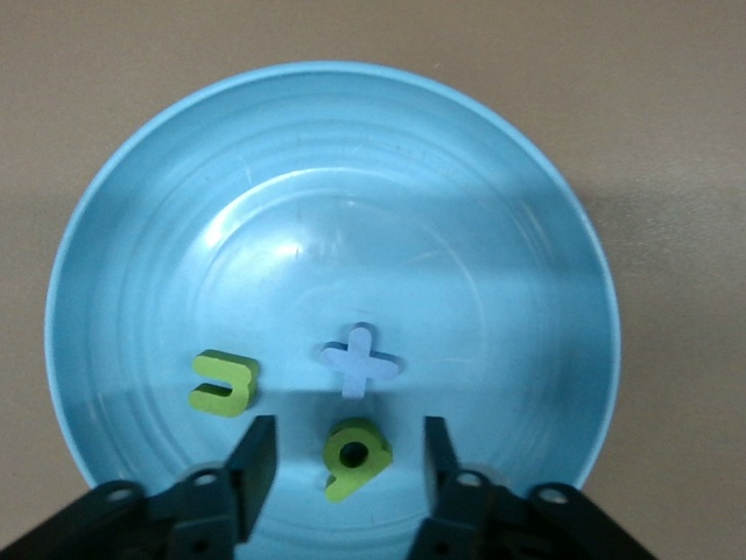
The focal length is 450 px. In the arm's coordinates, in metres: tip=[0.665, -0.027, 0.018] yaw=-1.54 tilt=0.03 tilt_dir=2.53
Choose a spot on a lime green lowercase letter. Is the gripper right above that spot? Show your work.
Lime green lowercase letter: at (356, 459)
Going straight down, the gripper lands at: (350, 441)
Gap right in the image ≈ 0.002 m
Gap up in the image ≈ -0.009 m
Image right, in the arm's axes = (cos(yaw), sin(yaw)) = (cos(-1.54), sin(-1.54)) = (0.031, -1.000)
Image up, in the arm's axes = (-sin(yaw), cos(yaw)) = (1.000, 0.031)
Move = gap right × image right + gap up × image up = 0.002 × (0.031, -1.000) + (-0.009) × (1.000, 0.031) = (-0.009, -0.002) m
New position = tip + move = (0.665, -0.027) + (-0.009, -0.002) = (0.656, -0.029) m
Distance to move = √((-0.009)² + (-0.002)²) = 0.009 m
Lined up (within 0.02 m)? 0.009 < 0.02, so yes
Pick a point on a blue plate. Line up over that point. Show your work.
Blue plate: at (339, 153)
Going straight down, the gripper lands at: (350, 441)
Gap right in the image ≈ -0.001 m
Gap up in the image ≈ 0.109 m
Image right, in the arm's axes = (cos(yaw), sin(yaw)) = (cos(-1.54), sin(-1.54)) = (0.031, -1.000)
Image up, in the arm's axes = (-sin(yaw), cos(yaw)) = (1.000, 0.031)
Move = gap right × image right + gap up × image up = -0.001 × (0.031, -1.000) + 0.109 × (1.000, 0.031) = (0.109, 0.004) m
New position = tip + move = (0.665, -0.027) + (0.109, 0.004) = (0.774, -0.023) m
Distance to move = √(0.109² + 0.004²) = 0.109 m
Lined up to begin with (within 0.02 m)? 0.109 ≥ 0.02, so no
